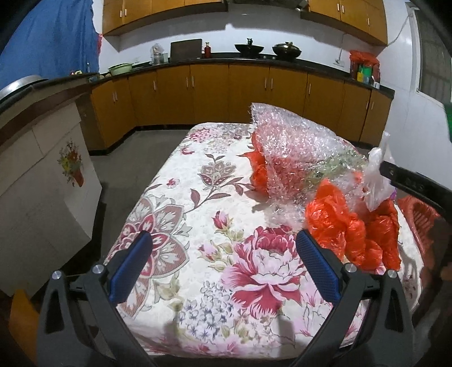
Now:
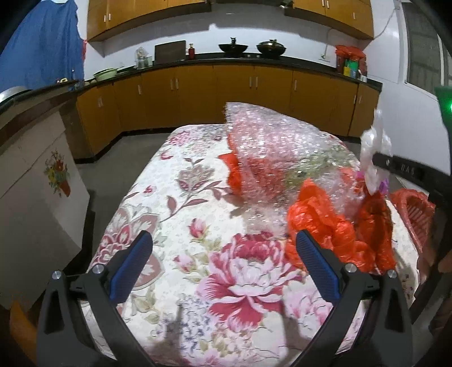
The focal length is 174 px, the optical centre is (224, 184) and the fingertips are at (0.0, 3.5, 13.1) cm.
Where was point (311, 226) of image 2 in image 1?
[327, 222]
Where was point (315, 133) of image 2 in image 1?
[332, 138]
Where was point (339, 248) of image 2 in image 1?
[351, 244]
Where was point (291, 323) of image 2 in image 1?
[307, 311]
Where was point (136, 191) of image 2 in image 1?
[158, 183]
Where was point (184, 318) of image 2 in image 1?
[208, 304]
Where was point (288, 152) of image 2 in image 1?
[308, 154]
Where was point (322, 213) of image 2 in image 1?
[338, 210]
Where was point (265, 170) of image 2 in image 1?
[287, 169]
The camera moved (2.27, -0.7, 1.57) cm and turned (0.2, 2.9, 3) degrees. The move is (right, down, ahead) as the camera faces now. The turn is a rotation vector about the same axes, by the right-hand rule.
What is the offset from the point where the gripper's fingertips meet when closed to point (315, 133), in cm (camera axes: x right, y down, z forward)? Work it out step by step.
In image 1: (332, 138)
Lens distortion: too large to triangulate
Estimated depth ≈ 26.6 cm
Right of the camera ≈ 15.9 cm
Down from the camera ≈ -8.9 cm
Offset = (right, down, depth) − fingertips = (15.9, -8.9, 26.6) − (0.0, 3.5, 13.1) = (15.9, -12.4, 13.5) cm
Between the fingers? no
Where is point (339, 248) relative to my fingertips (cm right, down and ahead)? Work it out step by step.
In image 1: (351, 244)
Lens distortion: large, but it mostly cancels out here
Without the rotation = (351, 244) rotated by (-0.2, -2.9, -3) degrees = (341, 236)
Parallax in y = 236 − 248 = -12 px
Pixels from centre = 236 − 184 = 52 px
Depth = (focal length × move down − pixels from centre × move ahead) ÷ parallax = (174 × (-0.7) − 52 × 1.57) ÷ (-12) = (-121.8 − 81.64) ÷ (-12) = -203.44 ÷ (-12) = 17.0 cm
Right of the camera ≈ 14.2 cm
Down from the camera ≈ 8.0 cm
Offset = (right, down, depth) − fingertips = (14.2, 8.0, 17.0) − (0.0, 3.5, 13.1) = (14.2, 4.5, 3.9) cm
Between the fingers? no
